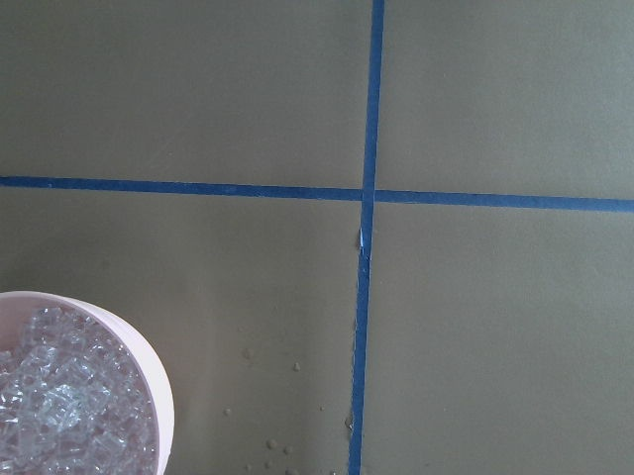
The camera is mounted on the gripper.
please estimate depth for the spot at [565, 39] Answer: Somewhere near 15.2 inches.
How far is the spot at [490, 430] from where the picture was taken? Answer: Roughly 14.9 inches from the viewpoint.
So is the spot at [266, 415] further from the camera than 8 inches, would you say? Reply YES or NO. Answer: YES
Less than 19 inches from the camera: is that where the spot at [563, 399] is? Reply YES or NO. Answer: YES
Tell me how far into the scene the spot at [565, 170] sits, measured from the camera. Answer: 15.1 inches from the camera.
